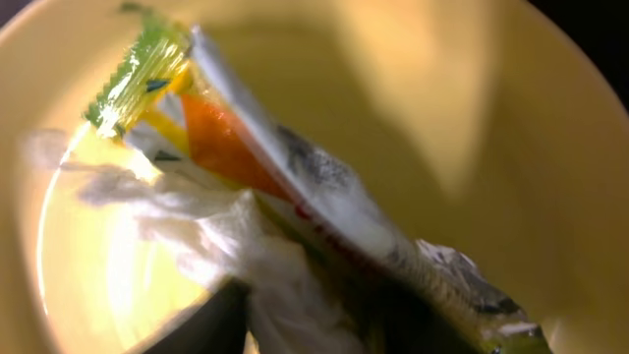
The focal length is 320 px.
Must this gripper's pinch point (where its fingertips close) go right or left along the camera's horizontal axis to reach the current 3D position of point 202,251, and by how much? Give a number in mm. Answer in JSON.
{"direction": "left", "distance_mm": 28}

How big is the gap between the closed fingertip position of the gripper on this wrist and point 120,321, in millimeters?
64

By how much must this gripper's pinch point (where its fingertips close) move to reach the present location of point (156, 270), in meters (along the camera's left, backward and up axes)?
(0.048, -0.003, 0.005)

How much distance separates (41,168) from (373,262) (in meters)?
0.094

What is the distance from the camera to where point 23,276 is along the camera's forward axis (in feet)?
0.321

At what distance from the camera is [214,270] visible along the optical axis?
83 mm

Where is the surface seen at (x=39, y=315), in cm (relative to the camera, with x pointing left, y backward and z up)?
(8.7, -10.2, -4.5)

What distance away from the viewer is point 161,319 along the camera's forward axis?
0.339 ft

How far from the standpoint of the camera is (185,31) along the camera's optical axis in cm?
7.5

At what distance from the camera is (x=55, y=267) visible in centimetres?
9.9

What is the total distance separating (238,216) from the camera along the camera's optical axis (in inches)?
3.08

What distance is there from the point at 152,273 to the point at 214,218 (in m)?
0.038

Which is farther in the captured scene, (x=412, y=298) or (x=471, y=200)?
(x=471, y=200)

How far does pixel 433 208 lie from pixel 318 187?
0.041m

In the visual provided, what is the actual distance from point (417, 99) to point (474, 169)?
26 mm

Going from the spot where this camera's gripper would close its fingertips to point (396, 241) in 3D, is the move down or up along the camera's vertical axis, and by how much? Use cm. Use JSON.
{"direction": "up", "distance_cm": 1.9}

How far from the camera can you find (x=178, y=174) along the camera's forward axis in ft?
0.277

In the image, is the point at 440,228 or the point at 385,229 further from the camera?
the point at 440,228

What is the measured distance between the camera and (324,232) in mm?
77

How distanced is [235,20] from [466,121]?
0.214 feet

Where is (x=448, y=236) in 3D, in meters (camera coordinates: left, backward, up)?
(-0.041, -0.096, -0.018)

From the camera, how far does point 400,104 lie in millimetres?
86

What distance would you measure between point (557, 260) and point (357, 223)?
6.0 centimetres

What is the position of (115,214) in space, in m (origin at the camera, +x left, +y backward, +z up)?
(0.057, -0.091, -0.011)
